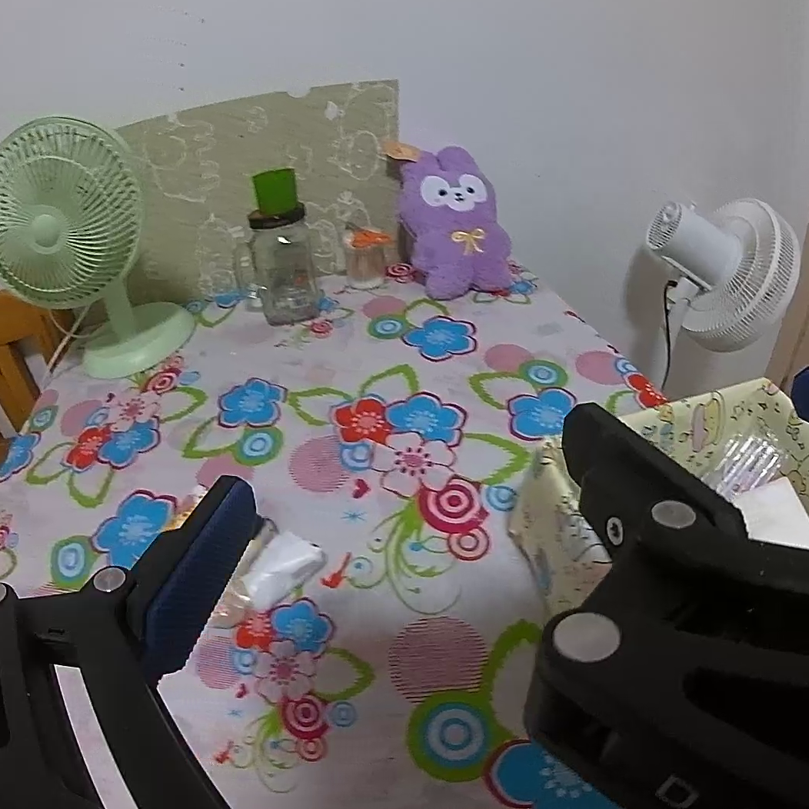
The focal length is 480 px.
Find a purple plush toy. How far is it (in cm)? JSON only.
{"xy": [448, 211], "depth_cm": 60.3}
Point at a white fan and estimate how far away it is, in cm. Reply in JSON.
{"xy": [734, 260], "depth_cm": 68.4}
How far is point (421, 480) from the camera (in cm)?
36.0
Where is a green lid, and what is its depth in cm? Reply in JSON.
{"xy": [273, 187], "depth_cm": 50.3}
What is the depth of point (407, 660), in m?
0.236
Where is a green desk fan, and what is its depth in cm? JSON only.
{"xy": [59, 204], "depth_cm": 33.8}
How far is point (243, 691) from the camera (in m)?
0.210
